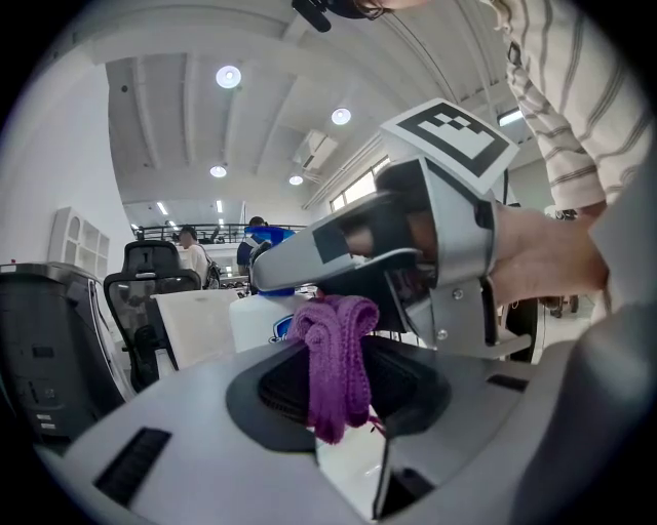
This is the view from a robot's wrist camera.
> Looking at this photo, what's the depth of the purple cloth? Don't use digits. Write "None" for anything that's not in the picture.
Six centimetres
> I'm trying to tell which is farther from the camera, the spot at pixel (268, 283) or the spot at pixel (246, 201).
The spot at pixel (246, 201)
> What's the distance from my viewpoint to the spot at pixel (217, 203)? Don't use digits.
Five hundred thirteen centimetres
